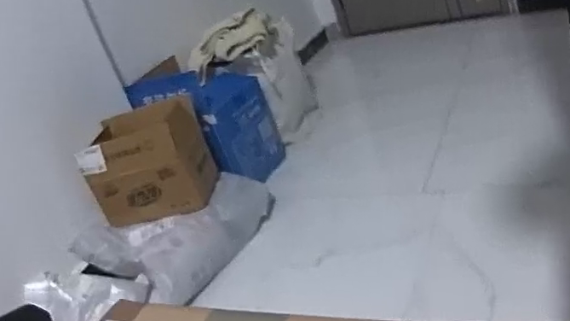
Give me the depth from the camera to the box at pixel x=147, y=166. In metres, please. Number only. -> 1.156
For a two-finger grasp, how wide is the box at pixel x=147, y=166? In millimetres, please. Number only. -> 292
